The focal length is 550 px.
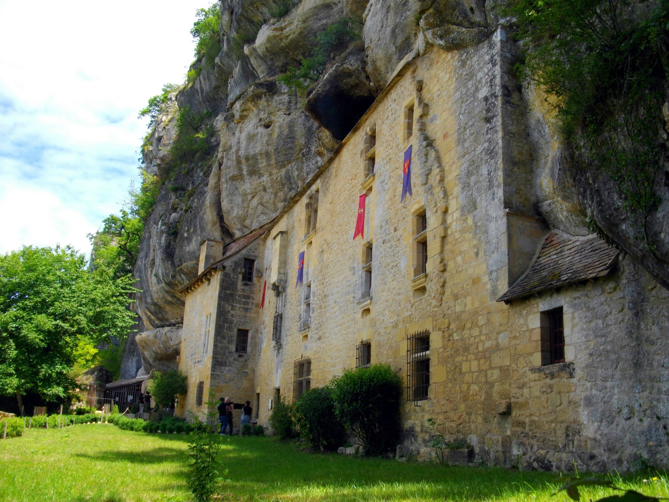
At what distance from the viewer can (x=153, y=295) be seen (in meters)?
33.2

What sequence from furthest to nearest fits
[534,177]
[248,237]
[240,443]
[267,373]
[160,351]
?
[160,351]
[248,237]
[267,373]
[240,443]
[534,177]

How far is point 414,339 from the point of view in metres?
11.3

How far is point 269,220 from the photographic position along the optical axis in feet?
87.9

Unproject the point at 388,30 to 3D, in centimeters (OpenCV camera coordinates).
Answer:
(148, -605, 1520)

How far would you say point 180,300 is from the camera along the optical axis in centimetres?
3228

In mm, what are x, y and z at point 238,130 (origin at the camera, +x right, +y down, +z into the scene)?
(-4684, -5885, 27016)

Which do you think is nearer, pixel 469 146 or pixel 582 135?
pixel 582 135

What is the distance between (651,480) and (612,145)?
11.9 ft

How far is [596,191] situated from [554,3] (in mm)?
2385

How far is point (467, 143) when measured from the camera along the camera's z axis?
1067 centimetres

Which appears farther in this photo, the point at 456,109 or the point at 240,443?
the point at 240,443

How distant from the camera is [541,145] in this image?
9531 millimetres

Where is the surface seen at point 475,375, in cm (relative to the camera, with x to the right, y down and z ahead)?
(234, 207, 918)

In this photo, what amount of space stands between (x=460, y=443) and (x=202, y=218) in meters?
22.9

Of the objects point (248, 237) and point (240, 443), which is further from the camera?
point (248, 237)

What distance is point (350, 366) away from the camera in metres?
14.1

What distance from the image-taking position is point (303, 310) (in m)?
18.3

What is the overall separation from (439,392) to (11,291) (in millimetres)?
21177

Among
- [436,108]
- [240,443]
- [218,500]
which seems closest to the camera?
[218,500]

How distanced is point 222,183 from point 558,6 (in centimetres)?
2271

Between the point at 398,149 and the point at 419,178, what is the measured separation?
1.62 meters

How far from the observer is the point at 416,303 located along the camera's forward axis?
37.8ft
